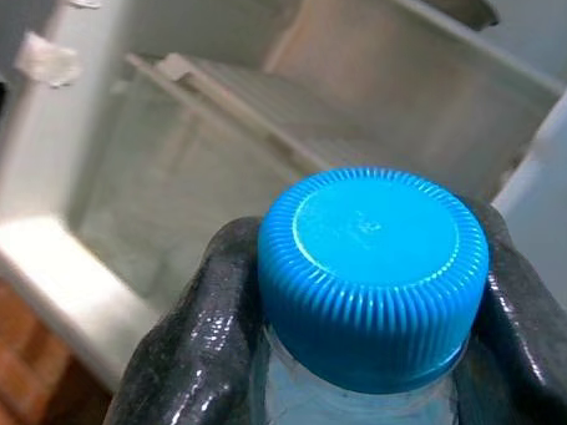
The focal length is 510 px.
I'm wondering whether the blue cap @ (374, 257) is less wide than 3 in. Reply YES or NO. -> YES
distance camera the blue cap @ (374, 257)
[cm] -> The camera is 6.5 cm from the blue cap @ (374, 257).
